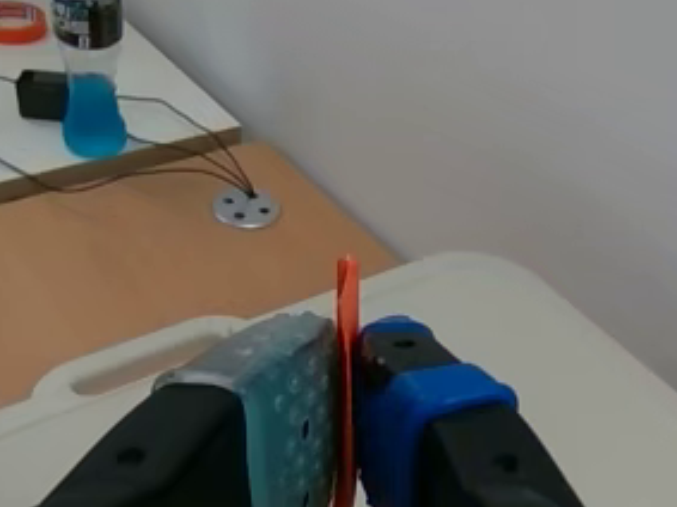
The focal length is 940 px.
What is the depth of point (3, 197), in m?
0.99
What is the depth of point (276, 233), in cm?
102.2
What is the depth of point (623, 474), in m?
0.56
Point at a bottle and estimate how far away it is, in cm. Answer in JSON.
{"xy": [84, 3], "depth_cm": 93.5}
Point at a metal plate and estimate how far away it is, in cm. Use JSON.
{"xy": [240, 211], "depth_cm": 103.9}
